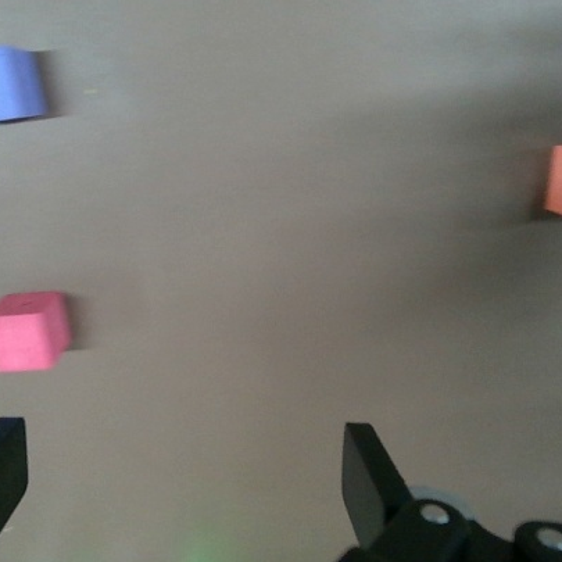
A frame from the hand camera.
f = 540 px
To line up sideways with the pinkish-red cube located at x=24, y=330, should the gripper move to the left or to the right?
Left
Will moving the gripper forward by 20 centimeters overshoot the pinkish-red cube located at x=24, y=330 at the fingertips? Write 1 for yes and 0 for no.
0
